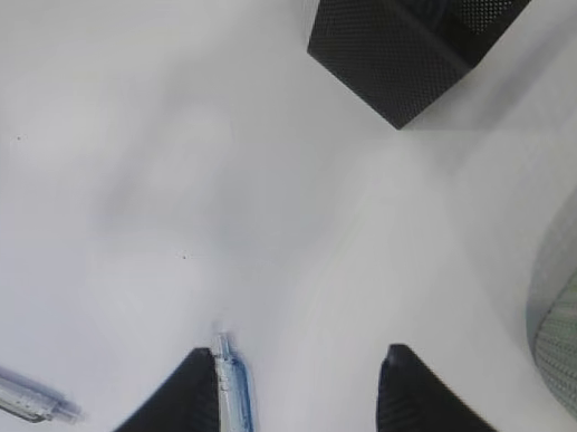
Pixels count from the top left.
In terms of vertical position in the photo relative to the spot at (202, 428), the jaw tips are further up.
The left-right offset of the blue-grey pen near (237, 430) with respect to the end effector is 3.2 cm left.
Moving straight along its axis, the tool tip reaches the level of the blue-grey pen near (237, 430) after 13.8 cm.
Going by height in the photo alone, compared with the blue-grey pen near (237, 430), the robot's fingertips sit higher.
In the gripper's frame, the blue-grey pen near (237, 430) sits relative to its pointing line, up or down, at 14.7 cm down.
